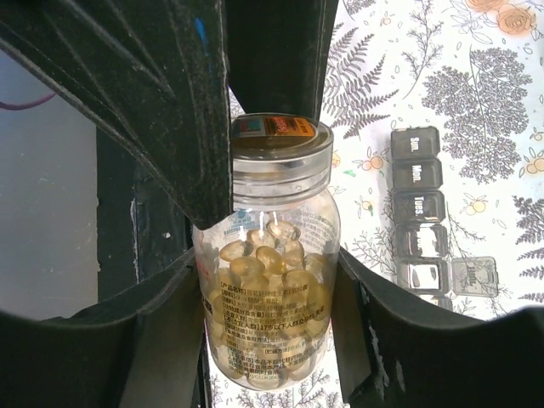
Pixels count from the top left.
### Estimate how far point (404, 318) lies from point (330, 94) in the physical scene. Give it in centimetres.
My estimate is 31.5cm.

### What's the depth to point (404, 318), in centimetres?
Around 6.7cm.

### Camera distance of point (172, 269), in centimetres?
The camera is 11.0cm from point (172, 269).

